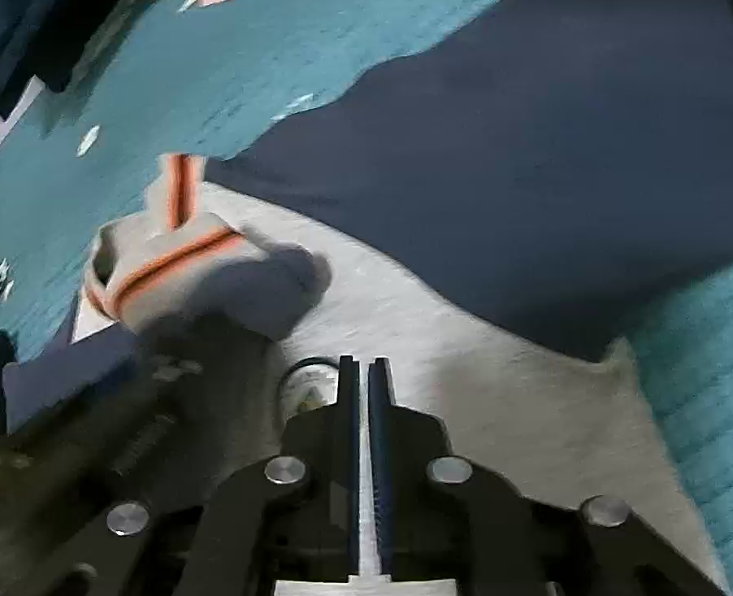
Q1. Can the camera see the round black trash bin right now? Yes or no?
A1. no

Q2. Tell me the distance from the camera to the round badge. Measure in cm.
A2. 21.6 centimeters

